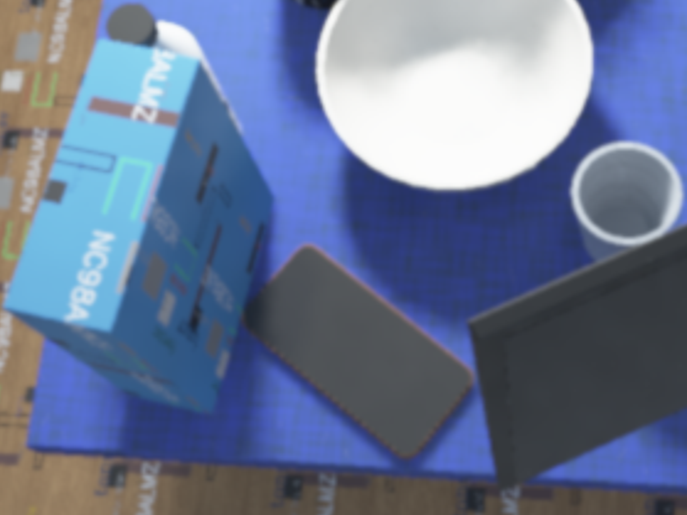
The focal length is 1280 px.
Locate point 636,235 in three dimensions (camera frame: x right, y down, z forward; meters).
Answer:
(0.200, -0.015, 0.867)

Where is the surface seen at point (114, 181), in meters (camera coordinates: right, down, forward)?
(-0.123, -0.041, 0.687)

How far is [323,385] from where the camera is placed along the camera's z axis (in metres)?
0.861

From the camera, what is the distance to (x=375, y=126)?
90.4 centimetres

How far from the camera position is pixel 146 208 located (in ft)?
2.231

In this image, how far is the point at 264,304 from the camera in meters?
0.884

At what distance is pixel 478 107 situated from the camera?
91.1 centimetres

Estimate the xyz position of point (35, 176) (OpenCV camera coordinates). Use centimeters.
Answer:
(-44.6, -11.8, 186.1)

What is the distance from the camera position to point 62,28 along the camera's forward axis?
1.930m

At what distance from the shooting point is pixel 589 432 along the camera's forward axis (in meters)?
0.672

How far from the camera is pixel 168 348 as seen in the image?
75.7 cm

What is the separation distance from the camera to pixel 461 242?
2.909 ft
